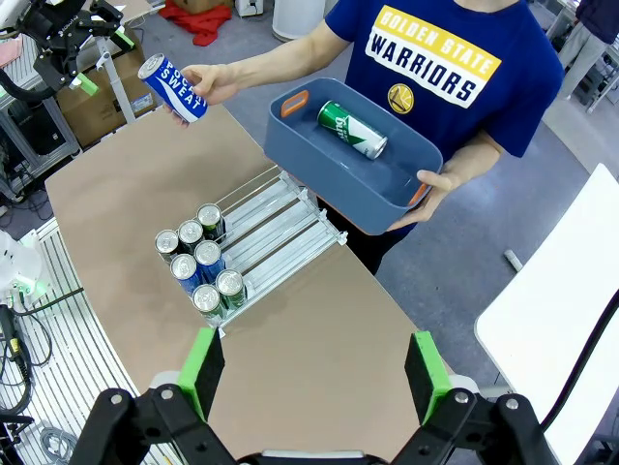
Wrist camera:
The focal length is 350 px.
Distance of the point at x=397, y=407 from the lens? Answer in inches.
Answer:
Maybe 26.4 in.
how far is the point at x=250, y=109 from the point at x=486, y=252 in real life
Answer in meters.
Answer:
1.705 m or so.
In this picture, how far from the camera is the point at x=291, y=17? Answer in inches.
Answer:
Its depth is about 82.1 in.
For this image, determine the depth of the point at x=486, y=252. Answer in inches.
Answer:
Approximately 69.4 in.
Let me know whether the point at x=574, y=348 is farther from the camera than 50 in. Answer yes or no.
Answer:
no
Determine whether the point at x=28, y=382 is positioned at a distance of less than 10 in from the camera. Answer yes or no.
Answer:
no
